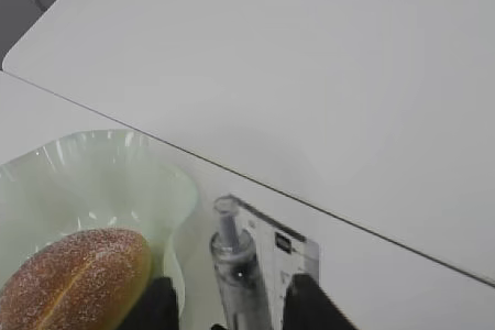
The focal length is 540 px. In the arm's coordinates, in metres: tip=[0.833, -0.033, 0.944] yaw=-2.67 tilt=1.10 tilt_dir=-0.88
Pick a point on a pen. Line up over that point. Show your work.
Pen: pixel (246, 326)
Where the gripper would land: (227, 291)
Gap right in the image: about 0.004 m
Gap up in the image: about -0.009 m
Image right, in the arm's axes = (cos(yaw), sin(yaw)) = (cos(-2.67), sin(-2.67)) = (-0.891, -0.454)
Image up, in the arm's axes = (-sin(yaw), cos(yaw)) = (0.454, -0.891)
Move = gap right * image right + gap up * image up = 0.004 * (-0.891, -0.454) + (-0.009) * (0.454, -0.891) = (-0.008, 0.006) m
New position = tip + move = (0.833, -0.033) + (-0.008, 0.006) = (0.825, -0.027) m
Length of the move = sqrt((-0.008)^2 + 0.006^2) = 0.010 m
Lined up before moving (within 0.02 m)? 0.010 < 0.02, so yes
